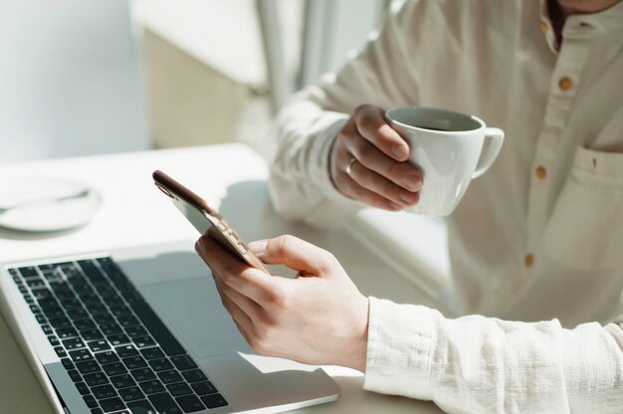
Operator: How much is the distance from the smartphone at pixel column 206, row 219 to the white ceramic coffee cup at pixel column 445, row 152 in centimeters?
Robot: The actual distance between the smartphone at pixel column 206, row 219 and the white ceramic coffee cup at pixel column 445, row 152 is close to 23.9 centimetres.
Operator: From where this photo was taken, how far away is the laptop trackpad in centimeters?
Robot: In camera coordinates, the laptop trackpad has a depth of 116.3 centimetres.
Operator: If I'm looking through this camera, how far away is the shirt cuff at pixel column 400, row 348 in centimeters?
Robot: The z-distance from the camera to the shirt cuff at pixel column 400, row 348 is 106.0 centimetres.
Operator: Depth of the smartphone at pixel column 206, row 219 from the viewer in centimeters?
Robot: The camera is separated from the smartphone at pixel column 206, row 219 by 97.6 centimetres.
